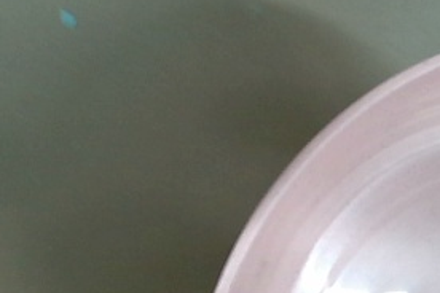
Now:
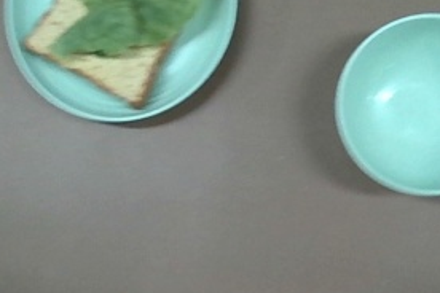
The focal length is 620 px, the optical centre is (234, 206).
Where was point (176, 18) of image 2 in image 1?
out of view
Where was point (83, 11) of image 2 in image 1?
out of view
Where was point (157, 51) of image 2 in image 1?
out of view
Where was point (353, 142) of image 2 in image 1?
out of view
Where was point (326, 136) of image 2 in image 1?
out of view
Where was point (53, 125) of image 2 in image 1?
out of view
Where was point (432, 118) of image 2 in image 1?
out of view
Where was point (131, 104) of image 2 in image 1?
out of view
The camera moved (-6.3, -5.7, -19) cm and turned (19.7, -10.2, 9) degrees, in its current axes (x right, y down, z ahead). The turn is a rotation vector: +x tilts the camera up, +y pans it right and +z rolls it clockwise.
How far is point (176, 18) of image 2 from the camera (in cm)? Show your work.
Same point in image 1: out of view, so can't triangulate
Depth by eye ≈ 50.6 cm
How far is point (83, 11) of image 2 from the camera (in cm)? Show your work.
Same point in image 1: out of view, so can't triangulate
Depth by eye ≈ 51.7 cm
